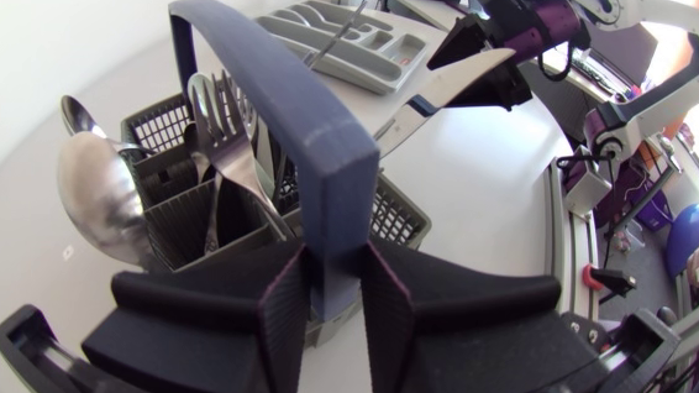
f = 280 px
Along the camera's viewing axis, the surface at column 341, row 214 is 6.8 centimeters out.
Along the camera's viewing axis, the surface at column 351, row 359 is 21.6 centimeters out.
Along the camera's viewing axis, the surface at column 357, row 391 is 19.8 centimeters out.
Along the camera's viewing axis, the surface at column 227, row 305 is 3.9 centimeters out.
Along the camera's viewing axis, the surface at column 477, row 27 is 27.0 centimeters out.
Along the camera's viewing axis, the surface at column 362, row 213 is 7.3 centimeters out.
